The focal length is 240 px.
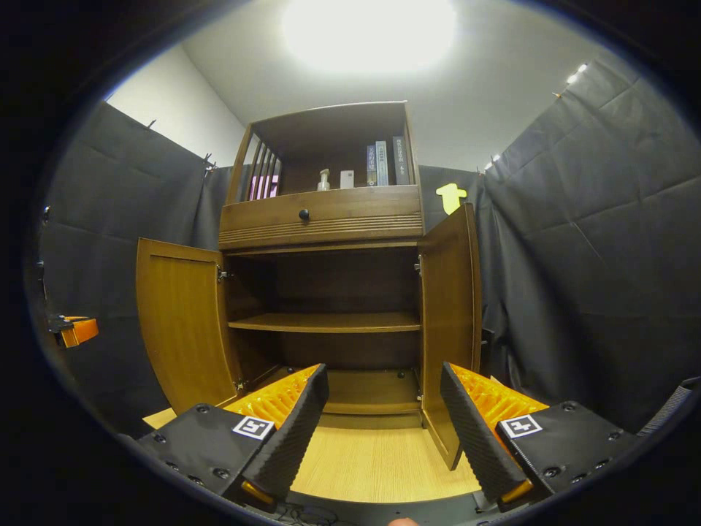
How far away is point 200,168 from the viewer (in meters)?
1.088

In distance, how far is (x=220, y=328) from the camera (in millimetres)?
557

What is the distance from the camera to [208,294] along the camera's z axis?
540 millimetres

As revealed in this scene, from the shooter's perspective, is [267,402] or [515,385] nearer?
[267,402]

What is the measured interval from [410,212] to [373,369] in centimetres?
69.7

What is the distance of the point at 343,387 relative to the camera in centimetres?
68.7

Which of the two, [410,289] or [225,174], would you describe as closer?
[410,289]

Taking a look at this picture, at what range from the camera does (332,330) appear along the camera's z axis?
53.7cm

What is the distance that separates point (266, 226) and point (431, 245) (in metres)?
0.409

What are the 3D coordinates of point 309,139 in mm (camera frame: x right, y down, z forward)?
(-182, -566, 824)

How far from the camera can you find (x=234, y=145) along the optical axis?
163.8 cm

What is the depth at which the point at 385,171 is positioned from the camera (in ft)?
2.299

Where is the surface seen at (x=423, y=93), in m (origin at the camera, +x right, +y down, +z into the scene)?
(0.505, -1.545, 1.343)

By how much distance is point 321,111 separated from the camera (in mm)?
661

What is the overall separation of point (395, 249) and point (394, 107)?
1.873ft

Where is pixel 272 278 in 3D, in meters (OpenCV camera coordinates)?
(-0.304, 0.066, 0.867)

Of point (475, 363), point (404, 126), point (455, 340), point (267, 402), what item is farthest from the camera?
point (404, 126)

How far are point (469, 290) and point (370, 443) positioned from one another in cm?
56.9

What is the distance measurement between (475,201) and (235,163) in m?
1.407

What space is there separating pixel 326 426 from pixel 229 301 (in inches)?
20.21

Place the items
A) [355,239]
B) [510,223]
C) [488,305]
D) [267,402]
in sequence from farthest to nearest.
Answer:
[488,305], [510,223], [355,239], [267,402]

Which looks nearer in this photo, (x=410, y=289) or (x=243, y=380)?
(x=243, y=380)

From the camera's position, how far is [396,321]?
577 mm
